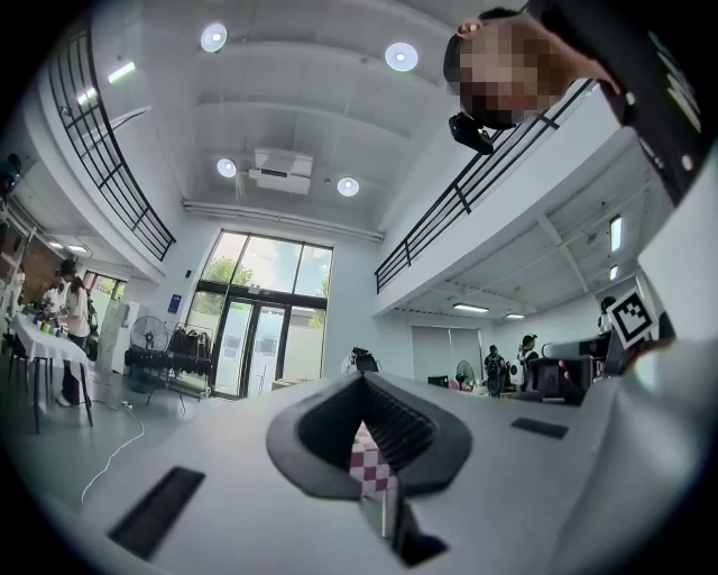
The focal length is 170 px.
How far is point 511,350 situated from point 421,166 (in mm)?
6721

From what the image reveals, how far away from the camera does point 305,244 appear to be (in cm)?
486.5

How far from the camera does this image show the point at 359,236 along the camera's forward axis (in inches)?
192.89

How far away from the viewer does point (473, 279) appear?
2.85 metres

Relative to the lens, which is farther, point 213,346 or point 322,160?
point 322,160

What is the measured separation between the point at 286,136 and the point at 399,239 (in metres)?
3.96

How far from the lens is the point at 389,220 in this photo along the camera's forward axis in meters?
4.51

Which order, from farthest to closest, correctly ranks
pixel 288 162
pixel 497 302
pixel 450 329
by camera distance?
1. pixel 450 329
2. pixel 497 302
3. pixel 288 162

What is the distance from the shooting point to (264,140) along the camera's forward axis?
321.6 centimetres

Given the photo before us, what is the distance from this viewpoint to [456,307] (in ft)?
10.68

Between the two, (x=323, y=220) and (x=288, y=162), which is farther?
(x=323, y=220)

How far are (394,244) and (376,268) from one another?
3.197 ft

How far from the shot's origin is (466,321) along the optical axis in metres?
5.32

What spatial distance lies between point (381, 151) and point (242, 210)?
402.7cm

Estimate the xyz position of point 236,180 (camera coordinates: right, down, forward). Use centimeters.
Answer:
(-320.9, -280.7, 339.3)

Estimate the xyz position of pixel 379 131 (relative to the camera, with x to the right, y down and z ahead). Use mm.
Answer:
(486, -3711, 3168)

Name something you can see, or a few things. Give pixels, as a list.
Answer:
- checked cloth (370, 471)

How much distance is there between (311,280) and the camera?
4.49 meters
